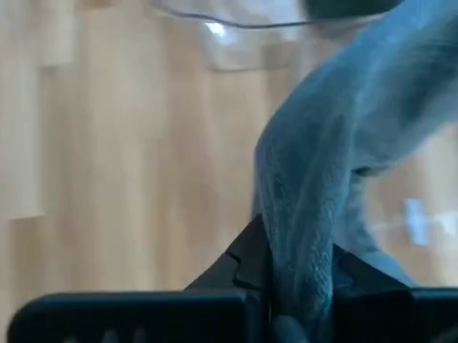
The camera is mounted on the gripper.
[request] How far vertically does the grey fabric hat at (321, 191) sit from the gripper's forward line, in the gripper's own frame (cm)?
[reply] Roughly 2.7 centimeters up.
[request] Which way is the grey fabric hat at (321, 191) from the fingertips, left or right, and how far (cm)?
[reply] Something like 0.6 centimeters right.
